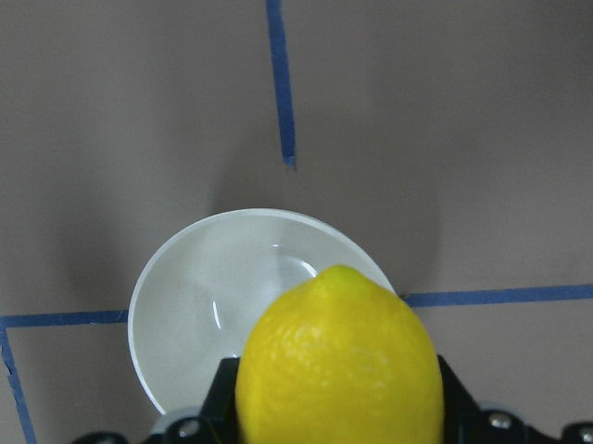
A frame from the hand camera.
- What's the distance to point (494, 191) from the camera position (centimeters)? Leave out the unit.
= 26.5
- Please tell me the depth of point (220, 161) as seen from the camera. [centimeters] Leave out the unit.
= 28.1
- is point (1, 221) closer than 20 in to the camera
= yes
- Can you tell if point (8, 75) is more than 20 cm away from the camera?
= yes
